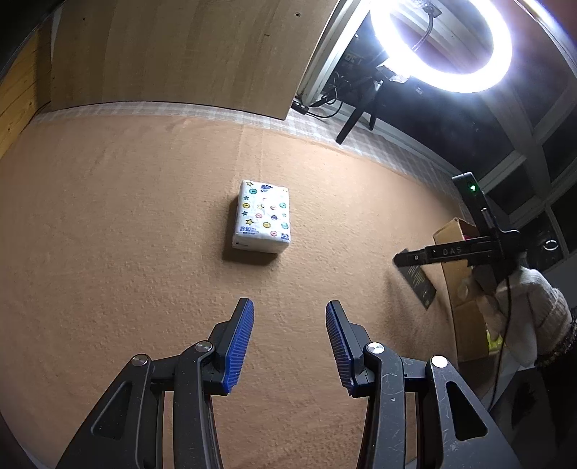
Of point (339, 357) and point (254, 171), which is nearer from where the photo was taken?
point (339, 357)

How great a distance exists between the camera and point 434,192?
476 millimetres

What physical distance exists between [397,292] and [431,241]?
0.17 m

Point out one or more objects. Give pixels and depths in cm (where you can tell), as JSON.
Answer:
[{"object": "checked cloth strip", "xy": [378, 151], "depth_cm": 45.5}, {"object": "white tissue pack", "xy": [263, 215], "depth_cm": 21.6}, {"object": "bright ring light", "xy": [442, 47]}, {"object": "pale wooden board", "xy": [172, 53]}, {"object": "pale glove", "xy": [519, 311]}]

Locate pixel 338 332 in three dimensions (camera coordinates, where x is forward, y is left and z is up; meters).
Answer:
(0.087, -0.021, -0.036)

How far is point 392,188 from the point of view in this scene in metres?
0.39

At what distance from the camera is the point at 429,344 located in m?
0.25

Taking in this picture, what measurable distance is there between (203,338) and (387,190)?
1.227ft

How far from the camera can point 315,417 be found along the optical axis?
0.547 ft

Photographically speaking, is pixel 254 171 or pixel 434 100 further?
pixel 434 100

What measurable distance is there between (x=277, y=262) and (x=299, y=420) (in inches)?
6.45

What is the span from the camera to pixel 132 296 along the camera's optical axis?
162 millimetres

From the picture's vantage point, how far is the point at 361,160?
0.39 m

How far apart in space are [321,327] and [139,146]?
328 millimetres

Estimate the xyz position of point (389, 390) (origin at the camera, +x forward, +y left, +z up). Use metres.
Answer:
(0.053, -0.031, -0.044)

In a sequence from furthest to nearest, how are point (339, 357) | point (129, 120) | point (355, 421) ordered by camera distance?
1. point (129, 120)
2. point (355, 421)
3. point (339, 357)

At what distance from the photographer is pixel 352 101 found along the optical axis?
46.8cm

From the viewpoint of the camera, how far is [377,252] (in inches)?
11.46
